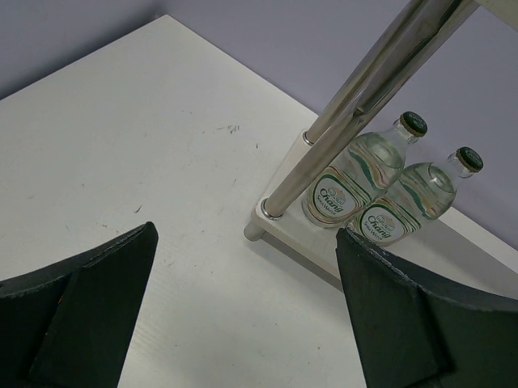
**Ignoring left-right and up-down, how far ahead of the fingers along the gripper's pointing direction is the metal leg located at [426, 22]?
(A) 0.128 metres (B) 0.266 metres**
(A) 0.128 metres

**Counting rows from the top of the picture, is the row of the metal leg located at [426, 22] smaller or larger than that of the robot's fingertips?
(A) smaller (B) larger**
(A) smaller

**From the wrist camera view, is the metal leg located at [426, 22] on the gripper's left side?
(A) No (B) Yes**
(A) No

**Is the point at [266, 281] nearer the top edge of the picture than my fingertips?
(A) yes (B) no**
(B) no

